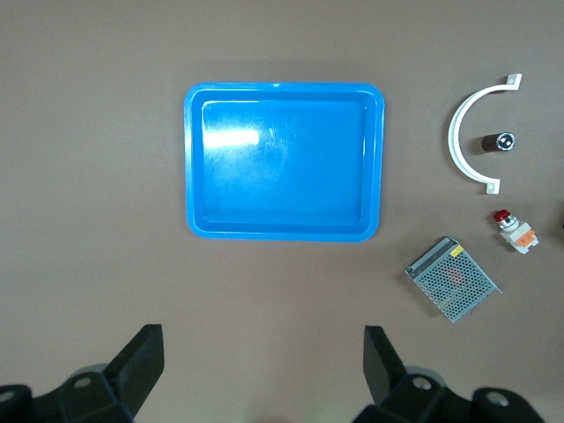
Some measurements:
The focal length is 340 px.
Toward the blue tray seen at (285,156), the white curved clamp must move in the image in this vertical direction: down.
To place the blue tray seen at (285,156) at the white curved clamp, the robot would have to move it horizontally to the right in the image.
